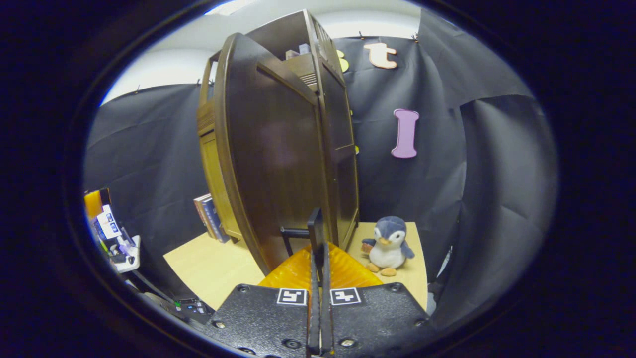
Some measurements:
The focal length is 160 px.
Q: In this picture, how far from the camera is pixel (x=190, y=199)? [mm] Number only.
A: 780
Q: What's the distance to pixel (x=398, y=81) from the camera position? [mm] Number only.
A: 626
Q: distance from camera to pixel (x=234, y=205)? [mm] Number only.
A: 109
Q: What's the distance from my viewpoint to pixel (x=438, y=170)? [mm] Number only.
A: 713
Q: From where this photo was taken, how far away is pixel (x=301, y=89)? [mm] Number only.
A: 206
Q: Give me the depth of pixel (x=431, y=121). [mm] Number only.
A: 649
